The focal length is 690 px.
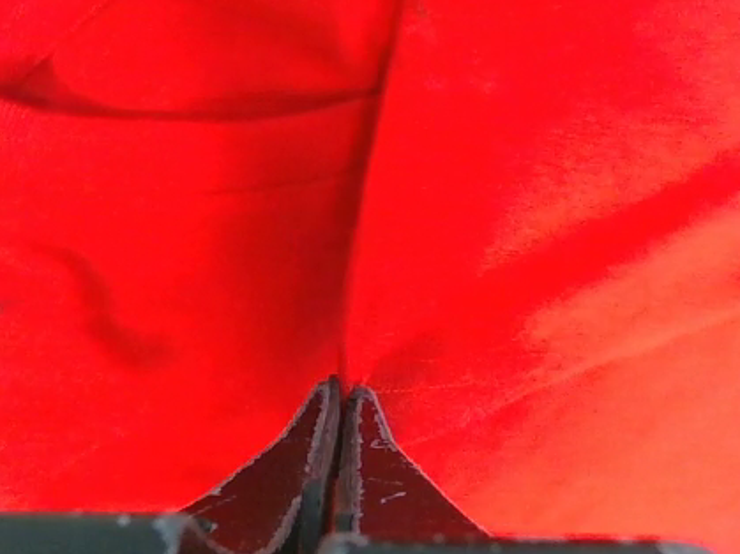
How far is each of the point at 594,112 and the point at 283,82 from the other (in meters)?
0.08

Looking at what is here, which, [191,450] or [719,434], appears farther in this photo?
[719,434]

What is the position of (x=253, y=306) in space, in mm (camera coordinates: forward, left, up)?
(172, 29, -7)

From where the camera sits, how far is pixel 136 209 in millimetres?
151

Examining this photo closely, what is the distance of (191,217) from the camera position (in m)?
0.16

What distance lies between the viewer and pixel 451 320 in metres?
0.19

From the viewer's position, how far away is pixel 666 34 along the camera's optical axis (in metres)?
0.17

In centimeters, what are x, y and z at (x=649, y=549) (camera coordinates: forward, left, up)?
(3.2, -1.3, -1.3)

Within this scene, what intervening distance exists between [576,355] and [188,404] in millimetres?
111

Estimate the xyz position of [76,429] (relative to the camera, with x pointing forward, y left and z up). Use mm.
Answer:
(165, 71, -37)

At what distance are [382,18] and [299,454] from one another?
0.10 meters

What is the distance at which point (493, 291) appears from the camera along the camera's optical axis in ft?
0.61

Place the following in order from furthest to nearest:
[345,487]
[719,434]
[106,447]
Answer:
1. [719,434]
2. [106,447]
3. [345,487]

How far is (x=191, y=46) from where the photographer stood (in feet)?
0.46

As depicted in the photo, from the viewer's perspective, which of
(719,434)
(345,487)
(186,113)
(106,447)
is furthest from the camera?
(719,434)

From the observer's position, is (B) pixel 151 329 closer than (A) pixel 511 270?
Yes

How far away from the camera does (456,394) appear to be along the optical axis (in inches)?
7.59

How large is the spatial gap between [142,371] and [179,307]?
0.02 metres

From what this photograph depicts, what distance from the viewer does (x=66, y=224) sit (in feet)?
0.47

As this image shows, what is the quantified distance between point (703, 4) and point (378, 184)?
0.306 ft

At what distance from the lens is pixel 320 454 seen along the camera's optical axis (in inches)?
3.96

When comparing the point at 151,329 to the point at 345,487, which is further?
the point at 151,329

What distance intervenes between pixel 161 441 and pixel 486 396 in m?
0.09
